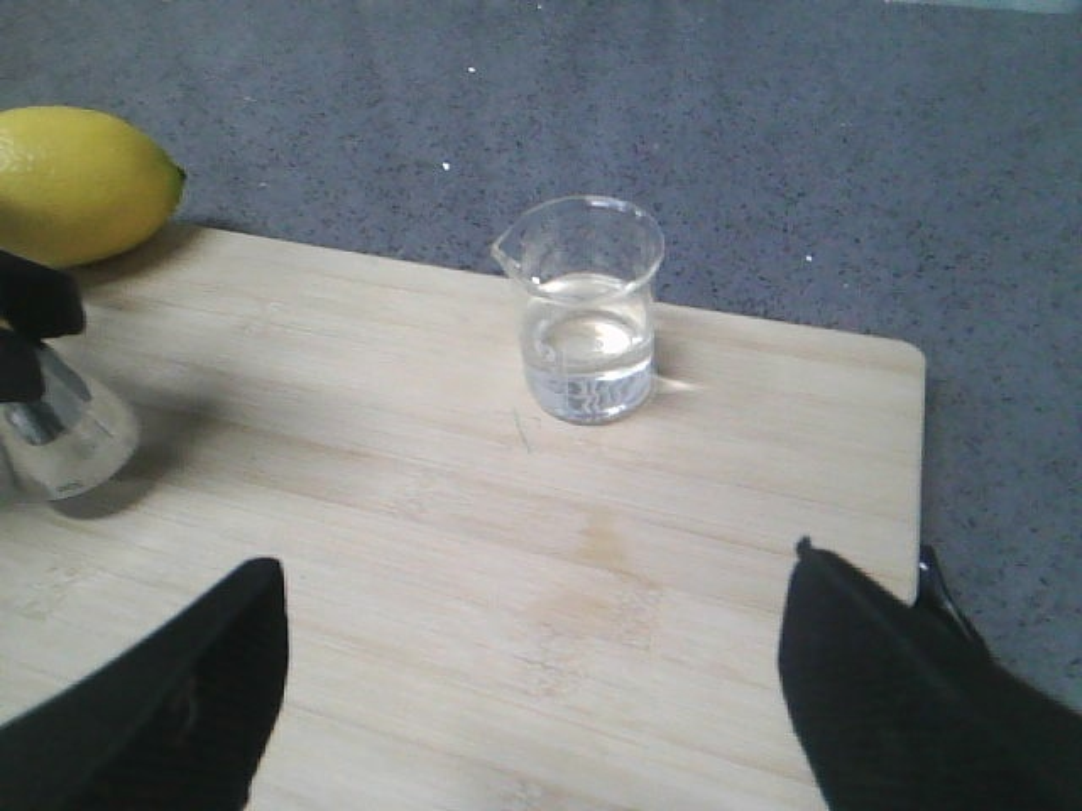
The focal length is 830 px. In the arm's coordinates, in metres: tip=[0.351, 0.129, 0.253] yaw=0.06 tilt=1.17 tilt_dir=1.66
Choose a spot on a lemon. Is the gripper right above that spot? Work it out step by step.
Lemon: at (88, 185)
Spot straight below the gripper: below the picture
Offset right in the picture ≈ -0.174 m
Offset up in the picture ≈ 0.225 m
Picture right, in the arm's axes = (cos(yaw), sin(yaw)) = (cos(0.06), sin(0.06)) = (0.998, 0.060)
Picture up, in the arm's axes = (-sin(yaw), cos(yaw)) = (-0.060, 0.998)
Move = offset right × picture right + offset up × picture up = -0.174 × (0.998, 0.060) + 0.225 × (-0.060, 0.998) = (-0.187, 0.214) m
Target = tip + move = (0.351, 0.129) + (-0.187, 0.214) = (0.164, 0.343) m
Distance to move = √((-0.187)² + 0.214²) = 0.284 m
Lined up (within 0.02 m)? 0.284 ≥ 0.02, so no
